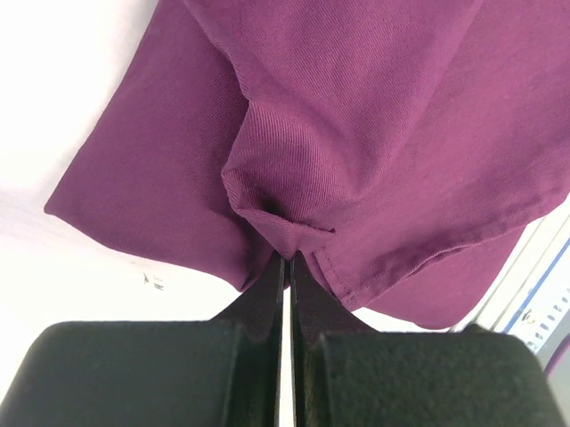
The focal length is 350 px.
**Question:** I want to know how far the surface at (10,116) is from the camera. (Unit: inches) Return JSON.
**Answer:** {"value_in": 6}

**Question:** Give me the depth of the surface at (73,170). (Unit: inches) Return JSON.
**Answer:** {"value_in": 5}

**Question:** Which has the lower depth value, the surface at (348,406) or the surface at (138,39)? Return JSON.
**Answer:** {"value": "surface at (348,406)"}

**Question:** In this picture, how far from the camera is the surface at (175,130), in inches? Return JSON.
**Answer:** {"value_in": 5}

**Question:** depth of the surface at (207,195) relative to the surface at (223,354), how much more
(Unit: inches) Return JSON.
**Answer:** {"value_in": 4}

